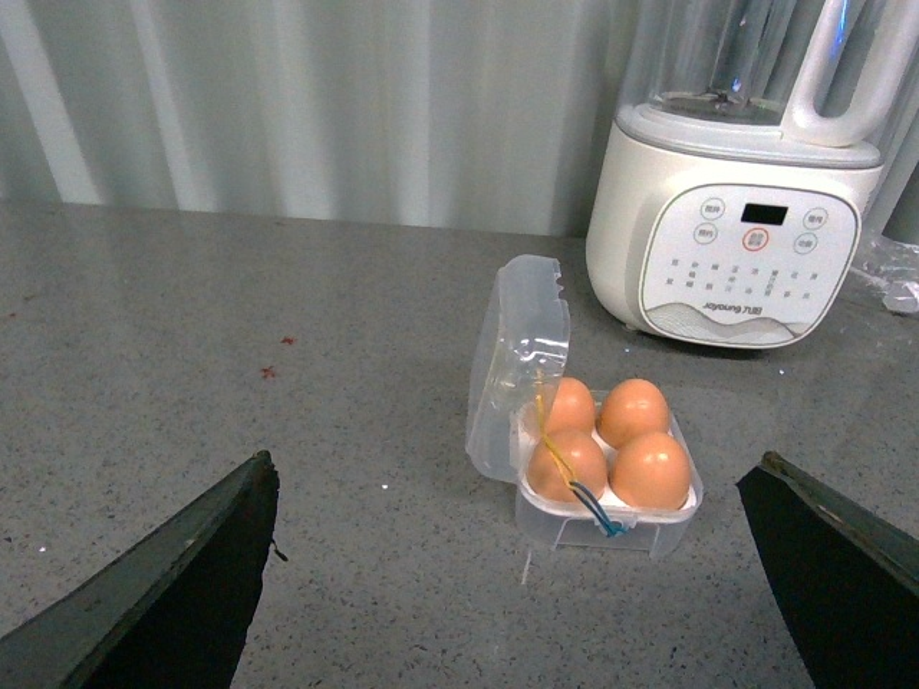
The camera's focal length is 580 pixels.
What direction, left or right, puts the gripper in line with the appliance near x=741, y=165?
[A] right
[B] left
A
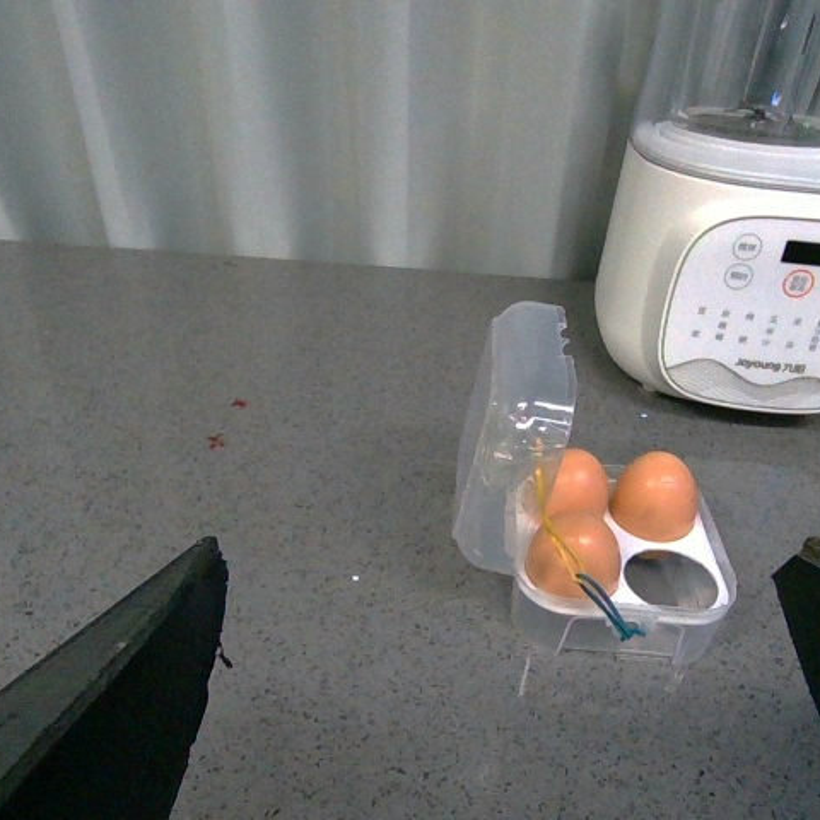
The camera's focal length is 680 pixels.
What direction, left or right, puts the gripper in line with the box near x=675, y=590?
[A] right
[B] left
A
